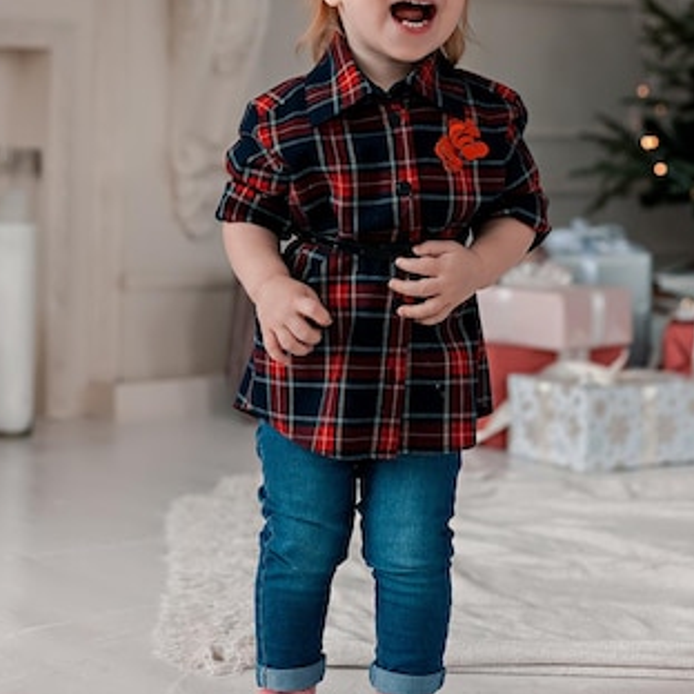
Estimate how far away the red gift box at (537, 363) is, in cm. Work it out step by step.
Opposite edges: (487, 356), (628, 356)
Real span ≈ 28.0 cm
Span in the image = 628 - 487 = 141 px
Focal length ≈ 1990 px
Distance from the camera = focal length × real span / span in the image = 1990 × 28.0 / 141 = 395.2 cm
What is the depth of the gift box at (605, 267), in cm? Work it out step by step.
Opposite edges: (551, 231), (649, 358)
Real span ≈ 34.6 cm
Span in the image = √((649 - 551)² + (358 - 231)²) = 160 px
Distance from the camera = focal length × real span / span in the image = 1990 × 34.6 / 160 = 430.3 cm
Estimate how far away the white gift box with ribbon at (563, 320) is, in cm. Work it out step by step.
Opposite edges: (481, 320), (631, 320)
Real span ≈ 29.8 cm
Span in the image = 631 - 481 = 150 px
Distance from the camera = focal length × real span / span in the image = 1990 × 29.8 / 150 = 395.3 cm
